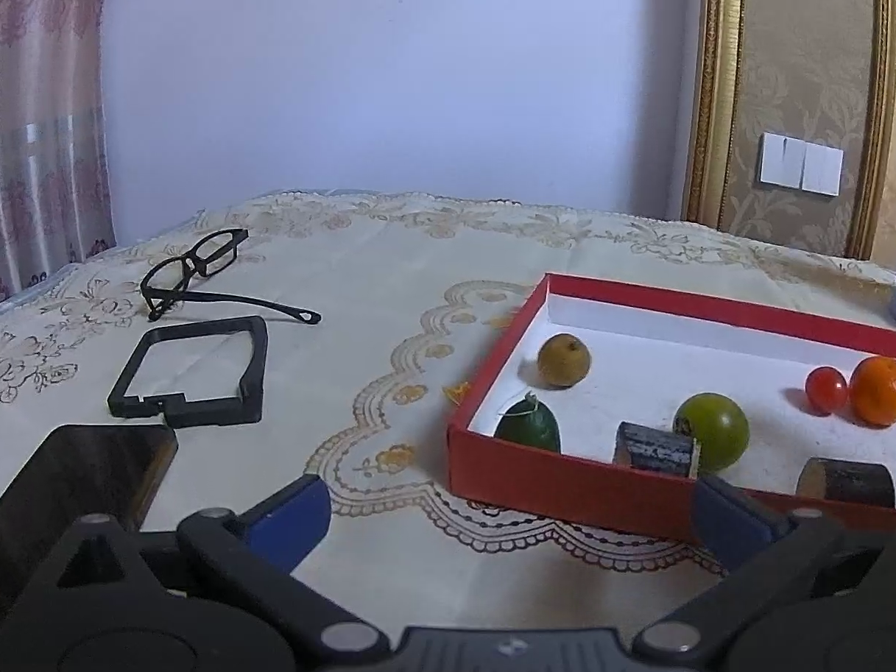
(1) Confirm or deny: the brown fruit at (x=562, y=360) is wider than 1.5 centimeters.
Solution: Yes
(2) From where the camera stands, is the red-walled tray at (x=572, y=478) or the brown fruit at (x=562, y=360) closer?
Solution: Looks like the red-walled tray.
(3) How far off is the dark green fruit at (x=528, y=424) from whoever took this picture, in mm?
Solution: Depth: 207 millimeters.
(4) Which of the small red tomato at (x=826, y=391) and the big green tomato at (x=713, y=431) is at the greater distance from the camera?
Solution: The small red tomato is farther.
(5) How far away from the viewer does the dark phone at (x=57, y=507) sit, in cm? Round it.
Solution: Maybe 16 centimeters.
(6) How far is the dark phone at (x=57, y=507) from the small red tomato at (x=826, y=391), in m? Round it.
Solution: 0.39 meters
